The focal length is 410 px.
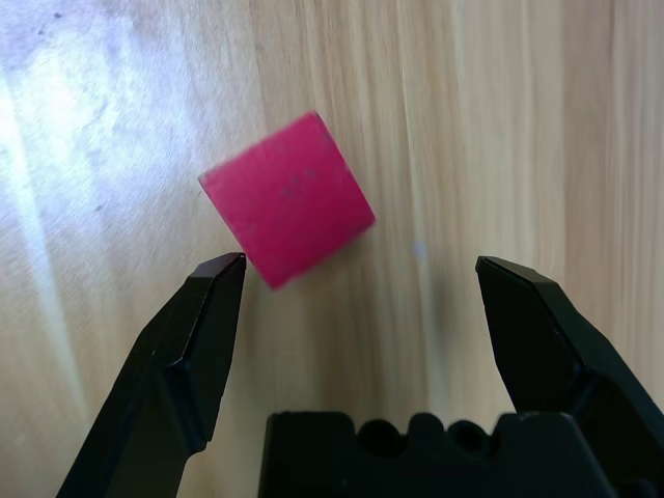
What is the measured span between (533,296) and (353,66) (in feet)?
0.378

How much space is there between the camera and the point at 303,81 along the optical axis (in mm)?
161

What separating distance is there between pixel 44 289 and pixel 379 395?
0.469 ft

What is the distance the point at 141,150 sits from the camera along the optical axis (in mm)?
149

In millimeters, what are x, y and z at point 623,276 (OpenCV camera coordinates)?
(158, 16, 217)

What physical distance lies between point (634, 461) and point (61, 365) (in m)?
0.170

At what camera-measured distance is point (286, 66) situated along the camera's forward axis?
0.521 ft

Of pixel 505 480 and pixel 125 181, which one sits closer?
pixel 505 480

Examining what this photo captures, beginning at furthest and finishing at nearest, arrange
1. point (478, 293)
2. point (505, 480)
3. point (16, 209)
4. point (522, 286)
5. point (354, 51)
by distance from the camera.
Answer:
point (478, 293)
point (354, 51)
point (16, 209)
point (522, 286)
point (505, 480)

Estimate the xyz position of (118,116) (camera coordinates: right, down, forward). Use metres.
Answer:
(-0.074, -0.046, 0.145)

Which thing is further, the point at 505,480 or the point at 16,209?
the point at 16,209

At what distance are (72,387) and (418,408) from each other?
0.485 ft

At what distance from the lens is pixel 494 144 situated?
18.9 centimetres

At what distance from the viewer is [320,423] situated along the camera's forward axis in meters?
0.062

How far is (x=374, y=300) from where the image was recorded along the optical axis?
0.182 meters

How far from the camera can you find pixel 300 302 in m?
0.173

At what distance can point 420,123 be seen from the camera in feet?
0.581

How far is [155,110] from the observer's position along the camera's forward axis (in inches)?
5.83

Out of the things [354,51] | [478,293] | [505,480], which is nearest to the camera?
[505,480]

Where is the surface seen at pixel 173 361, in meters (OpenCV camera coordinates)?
(-0.030, 0.022, 0.079)

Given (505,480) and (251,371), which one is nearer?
(505,480)

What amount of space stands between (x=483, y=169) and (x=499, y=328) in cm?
9.7

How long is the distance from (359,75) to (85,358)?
0.153 meters
